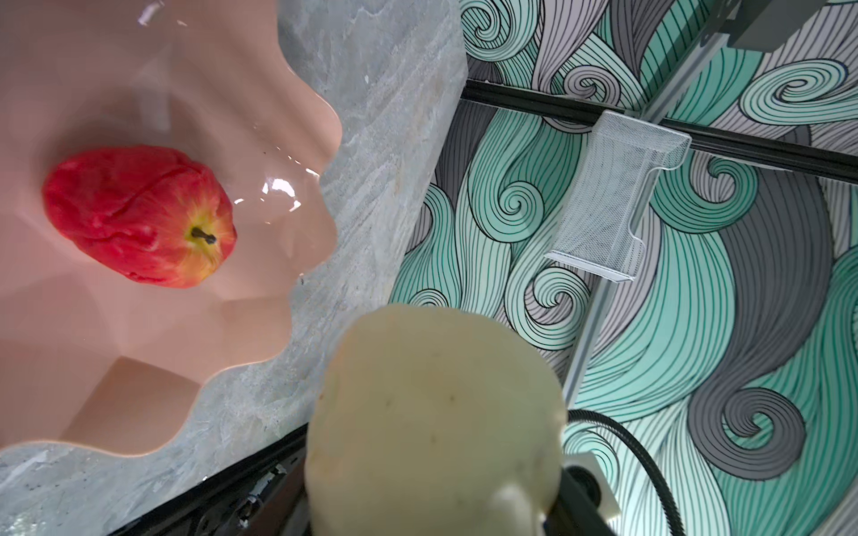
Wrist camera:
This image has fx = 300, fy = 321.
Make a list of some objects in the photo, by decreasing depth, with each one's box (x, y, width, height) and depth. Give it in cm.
- white mesh basket: [545, 111, 146, 170], 56.7 cm
- pink scalloped bowl: [0, 0, 342, 456], 16.8 cm
- red apple: [42, 146, 195, 142], 14.0 cm

